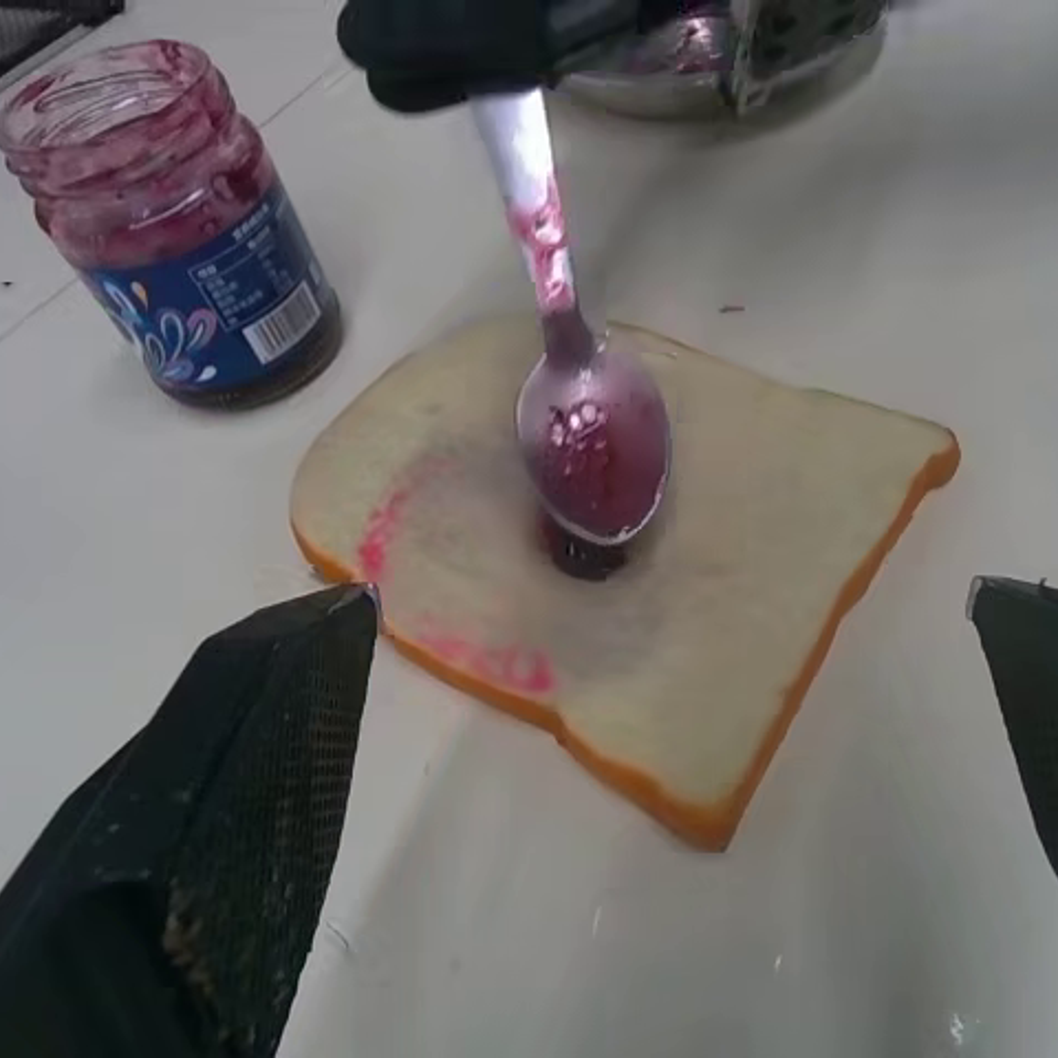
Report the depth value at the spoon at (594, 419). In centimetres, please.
15.7
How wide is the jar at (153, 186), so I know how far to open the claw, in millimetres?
53
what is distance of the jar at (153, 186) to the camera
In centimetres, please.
19.4
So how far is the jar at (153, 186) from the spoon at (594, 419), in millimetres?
122
